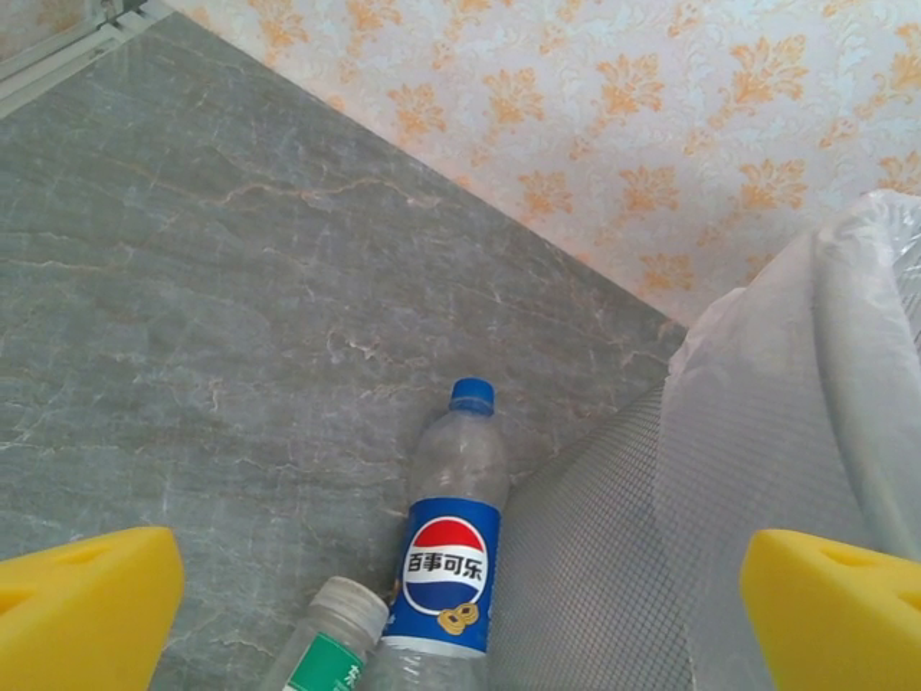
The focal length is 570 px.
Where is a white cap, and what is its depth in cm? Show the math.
Location: (343, 596)
Endpoints: (321, 586), (385, 623)
Size in pixels = √((385 − 321)² + (623 − 586)²) = 74 px
Real size ≈ 3.9 cm
Distance from the camera = focal length × real size ÷ size in pixels = 570 × 3.9 ÷ 74 = 30.0 cm
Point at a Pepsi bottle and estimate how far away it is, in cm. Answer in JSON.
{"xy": [436, 634], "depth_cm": 28.9}
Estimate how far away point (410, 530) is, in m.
0.337
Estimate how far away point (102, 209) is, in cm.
38.3
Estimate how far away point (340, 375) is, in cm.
39.9
